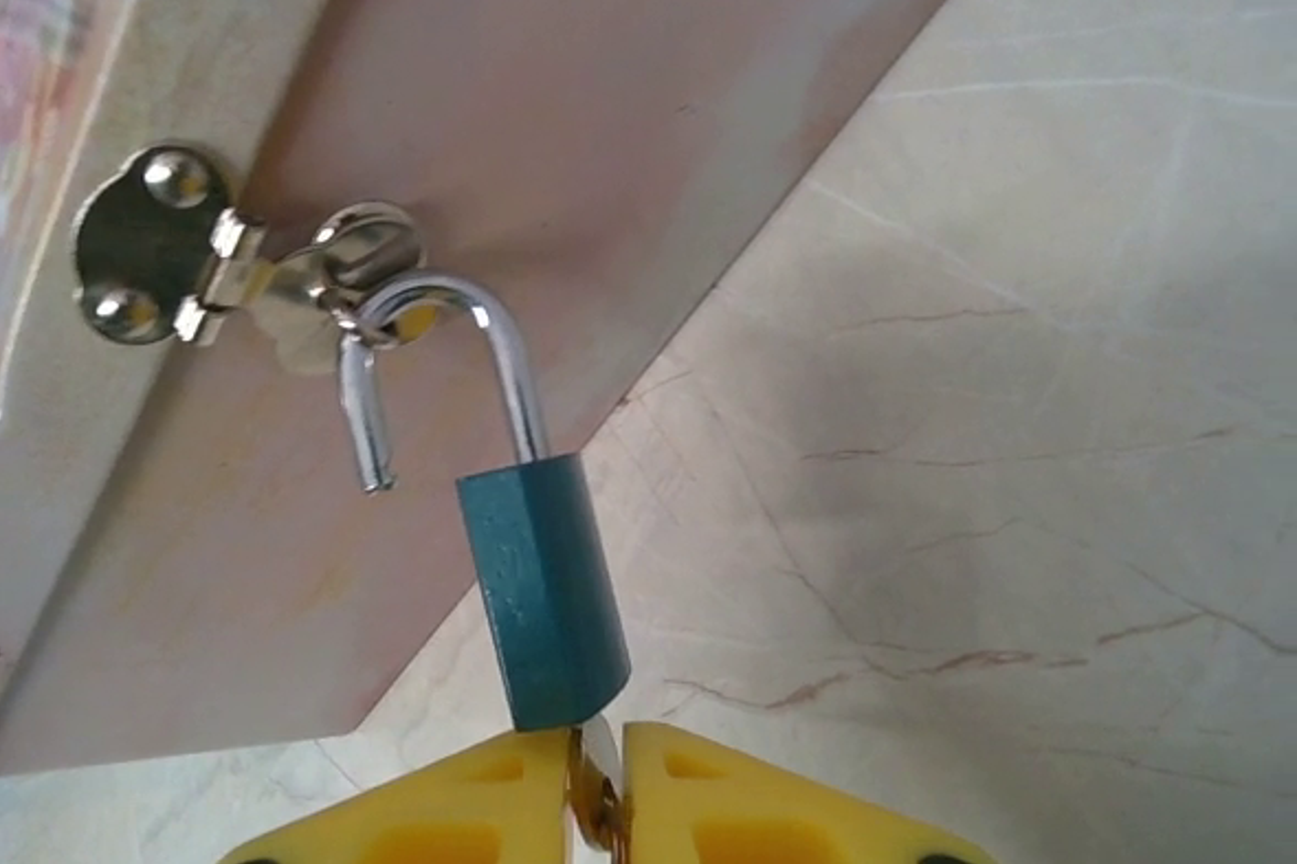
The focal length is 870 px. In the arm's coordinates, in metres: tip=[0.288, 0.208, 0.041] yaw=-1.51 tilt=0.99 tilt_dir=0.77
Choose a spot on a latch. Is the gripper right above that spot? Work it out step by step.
Latch: pixel (170, 262)
Going straight down, the gripper lands at: (767, 740)
Offset right in the image: about -0.014 m
Offset up in the image: about 0.050 m
Image right, in the arm's axes = (cos(yaw), sin(yaw)) = (cos(-1.51), sin(-1.51)) = (0.061, -0.998)
Image up, in the arm's axes = (-sin(yaw), cos(yaw)) = (0.998, 0.061)
Move = offset right * image right + offset up * image up = -0.014 * (0.061, -0.998) + 0.050 * (0.998, 0.061) = (0.049, 0.017) m
Target = tip + move = (0.288, 0.208) + (0.049, 0.017) = (0.337, 0.225) m
Length of the move = sqrt(0.049^2 + 0.017^2) = 0.052 m
Lined up (within 0.02 m)? 0.052 >= 0.02, so no
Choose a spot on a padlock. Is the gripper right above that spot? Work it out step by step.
Padlock: pixel (528, 513)
Going straight down, the gripper lands at: (767, 740)
Offset right in the image: about 0.005 m, after correcting for the viewing angle (in raw pixels, the point is left of the landing spot)
Offset up in the image: about 0.026 m
Image right, in the arm's axes = (cos(yaw), sin(yaw)) = (cos(-1.51), sin(-1.51)) = (0.061, -0.998)
Image up, in the arm's axes = (-sin(yaw), cos(yaw)) = (0.998, 0.061)
Move = offset right * image right + offset up * image up = 0.005 * (0.061, -0.998) + 0.026 * (0.998, 0.061) = (0.026, -0.003) m
Target = tip + move = (0.288, 0.208) + (0.026, -0.003) = (0.314, 0.205) m
Length of the move = sqrt(0.026^2 + (-0.003)^2) = 0.026 m
Lined up (within 0.02 m)? 0.026 >= 0.02, so no
